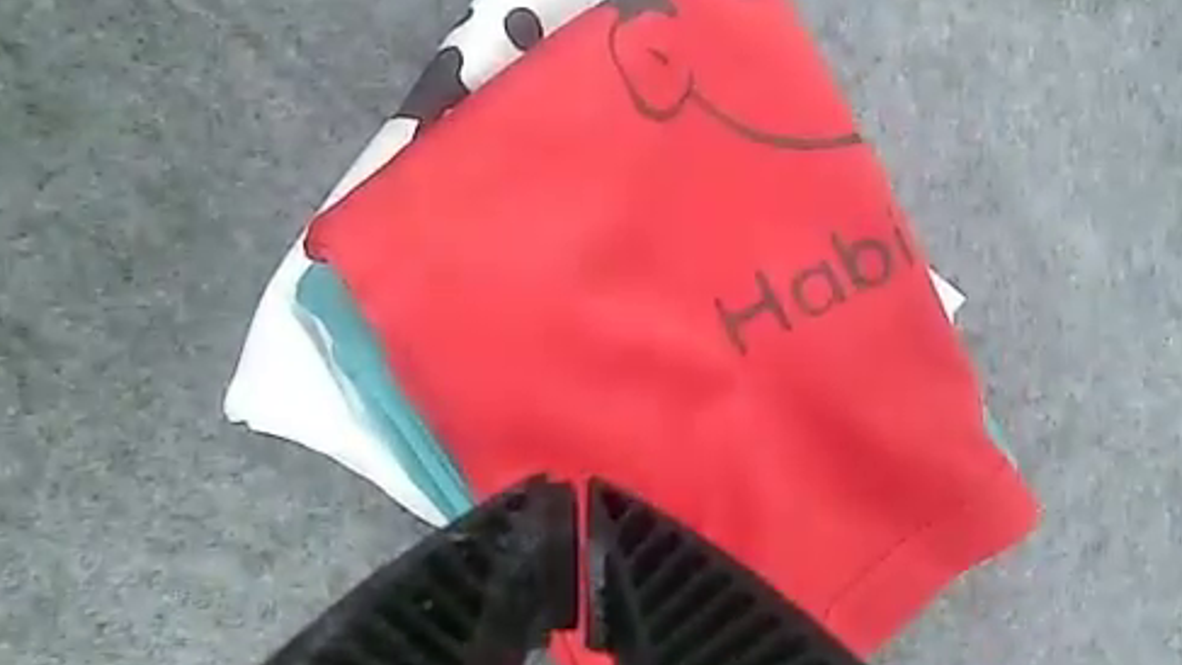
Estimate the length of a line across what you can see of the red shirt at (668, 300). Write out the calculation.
True size ~ 17.8 cm
Endpoints: (512, 69), (894, 633)
Size in the image = sqrt((894 - 512)**2 + (633 - 69)**2) = 681 px
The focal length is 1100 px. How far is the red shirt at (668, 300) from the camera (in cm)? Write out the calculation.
Depth = focal length * true size / size in the image = 1100 * 17.8 / 681 = 28.8 cm
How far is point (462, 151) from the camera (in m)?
0.243
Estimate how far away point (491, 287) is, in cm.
24.2
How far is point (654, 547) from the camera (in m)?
0.122
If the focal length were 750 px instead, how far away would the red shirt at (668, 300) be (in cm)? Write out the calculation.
Depth = focal length * true size / size in the image = 750 * 17.8 / 681 = 19.6 cm
